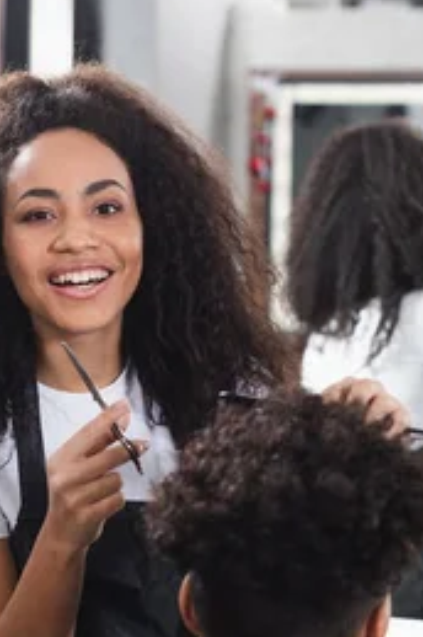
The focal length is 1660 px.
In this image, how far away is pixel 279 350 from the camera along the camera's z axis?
193 cm

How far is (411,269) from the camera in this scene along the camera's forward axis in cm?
232

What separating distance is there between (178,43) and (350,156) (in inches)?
11.9

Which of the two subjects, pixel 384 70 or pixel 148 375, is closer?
pixel 148 375

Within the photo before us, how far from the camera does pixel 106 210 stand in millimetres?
1766

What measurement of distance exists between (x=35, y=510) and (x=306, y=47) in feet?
2.85

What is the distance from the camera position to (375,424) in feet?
4.28

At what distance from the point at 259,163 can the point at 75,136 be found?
59cm

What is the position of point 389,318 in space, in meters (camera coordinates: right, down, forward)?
(0.25, 0.00, 2.33)

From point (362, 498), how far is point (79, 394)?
0.62m

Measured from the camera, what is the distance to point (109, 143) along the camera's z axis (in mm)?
1810

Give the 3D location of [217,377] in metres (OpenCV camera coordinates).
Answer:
(0.01, 0.07, 1.83)

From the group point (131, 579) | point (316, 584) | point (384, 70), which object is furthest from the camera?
point (384, 70)

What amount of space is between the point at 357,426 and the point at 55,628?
1.48ft

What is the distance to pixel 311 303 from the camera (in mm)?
2341

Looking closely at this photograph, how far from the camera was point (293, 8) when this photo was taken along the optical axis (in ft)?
7.56

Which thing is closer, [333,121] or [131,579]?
[131,579]

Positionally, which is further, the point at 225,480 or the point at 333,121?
the point at 333,121

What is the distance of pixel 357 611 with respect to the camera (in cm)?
127

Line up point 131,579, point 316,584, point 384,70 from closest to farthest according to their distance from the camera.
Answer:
point 316,584 → point 131,579 → point 384,70

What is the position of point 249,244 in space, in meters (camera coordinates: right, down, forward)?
(0.05, -0.09, 1.98)

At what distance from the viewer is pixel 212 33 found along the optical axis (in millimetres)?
2354

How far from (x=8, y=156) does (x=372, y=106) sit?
0.67 m
